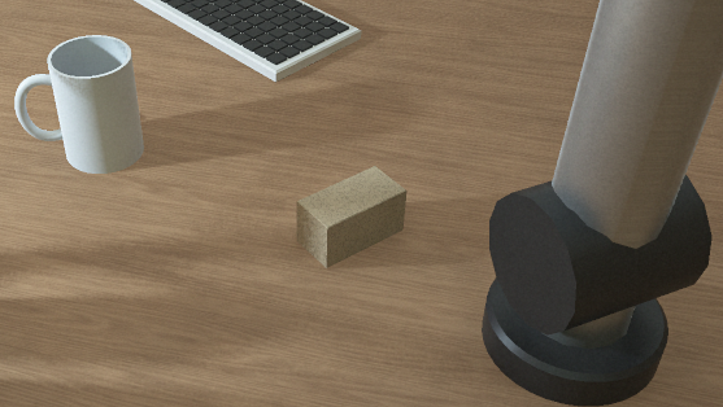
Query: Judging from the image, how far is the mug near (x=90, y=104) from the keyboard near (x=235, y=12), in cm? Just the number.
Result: 30.8
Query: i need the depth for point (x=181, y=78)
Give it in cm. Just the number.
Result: 101.5
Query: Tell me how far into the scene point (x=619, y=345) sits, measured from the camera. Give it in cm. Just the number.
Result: 69.8
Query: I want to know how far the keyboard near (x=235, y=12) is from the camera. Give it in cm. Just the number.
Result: 109.6
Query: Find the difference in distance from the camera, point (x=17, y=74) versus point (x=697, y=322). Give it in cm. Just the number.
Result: 24.1
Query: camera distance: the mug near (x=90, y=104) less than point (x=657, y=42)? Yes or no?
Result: no
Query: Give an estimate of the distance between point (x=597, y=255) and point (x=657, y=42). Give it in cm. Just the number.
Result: 15.0
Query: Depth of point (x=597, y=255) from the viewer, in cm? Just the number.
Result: 62.3
